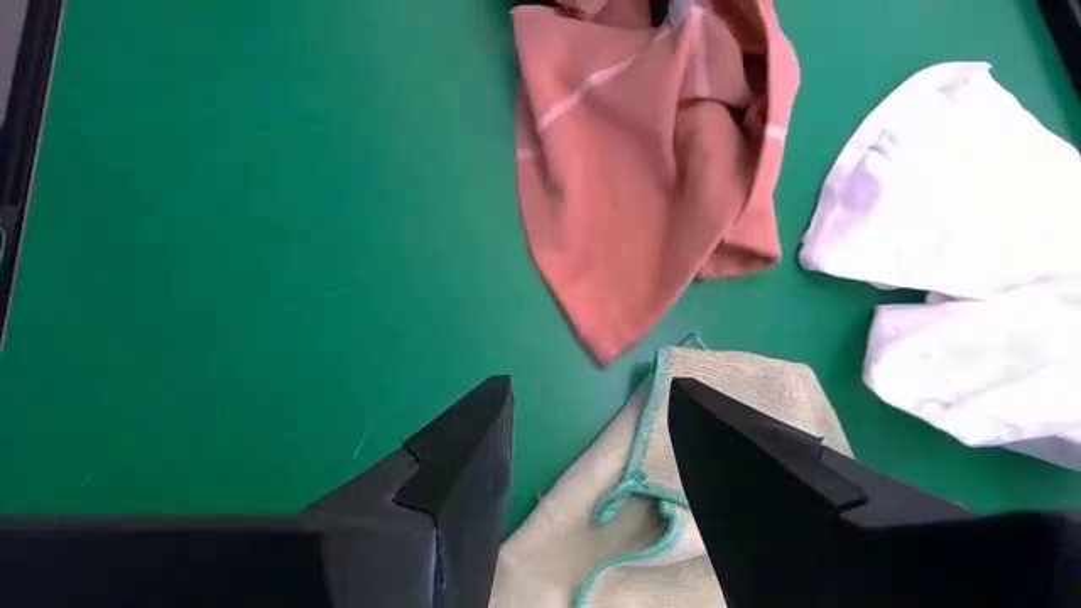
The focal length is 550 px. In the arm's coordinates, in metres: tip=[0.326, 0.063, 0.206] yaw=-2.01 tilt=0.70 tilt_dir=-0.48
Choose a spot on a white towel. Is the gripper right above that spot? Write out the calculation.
White towel: pixel (948, 213)
Where the gripper would land: (554, 463)
Error right in the picture ≈ 0.232 m
Error up in the picture ≈ 0.139 m
Picture right, in the arm's axes = (cos(yaw), sin(yaw)) = (cos(-2.01), sin(-2.01)) = (-0.425, -0.905)
Picture up, in the arm's axes = (-sin(yaw), cos(yaw)) = (0.905, -0.425)
Move = error right × picture right + error up × picture up = 0.232 × (-0.425, -0.905) + 0.139 × (0.905, -0.425) = (0.027, -0.269) m
Target = tip + move = (0.326, 0.063) + (0.027, -0.269) = (0.353, -0.206) m
Distance to move = √(0.027² + (-0.269)²) = 0.270 m
Lined up (within 0.02 m)? 0.270 ≥ 0.02, so no
